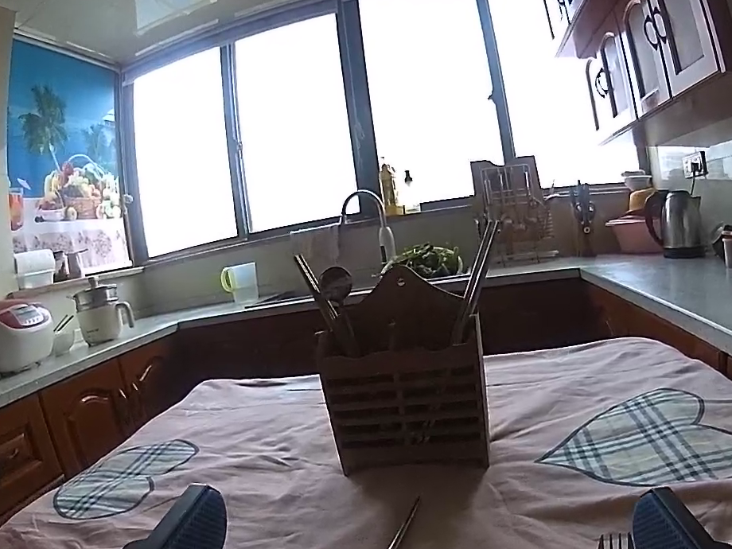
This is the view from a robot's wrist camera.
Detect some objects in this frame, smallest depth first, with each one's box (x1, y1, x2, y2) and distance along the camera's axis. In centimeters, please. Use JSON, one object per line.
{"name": "brown wooden utensil holder", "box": [317, 316, 489, 474], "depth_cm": 43.3}
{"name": "metal spoon", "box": [319, 266, 353, 307], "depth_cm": 47.2}
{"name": "silver electric kettle", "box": [644, 190, 707, 258], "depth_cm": 141.2}
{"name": "green vegetable", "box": [385, 243, 461, 279], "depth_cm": 173.7}

